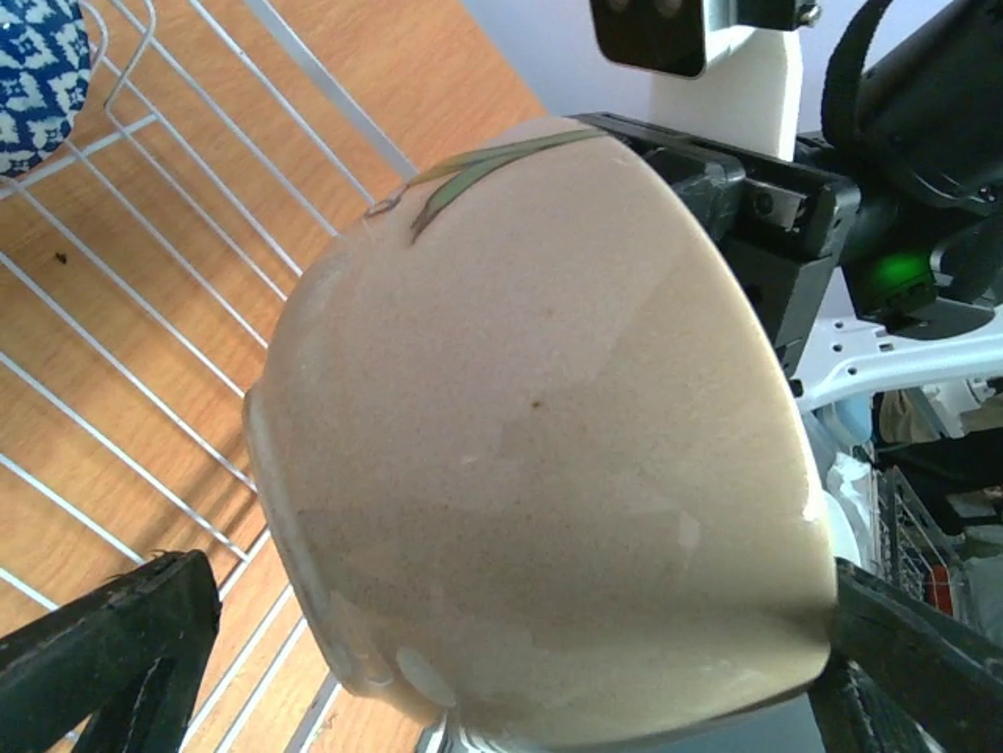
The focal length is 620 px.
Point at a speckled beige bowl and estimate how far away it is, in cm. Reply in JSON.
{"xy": [544, 505], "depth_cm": 7.2}
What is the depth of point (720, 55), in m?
0.163
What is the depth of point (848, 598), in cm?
7.9
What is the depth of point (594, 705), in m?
0.079
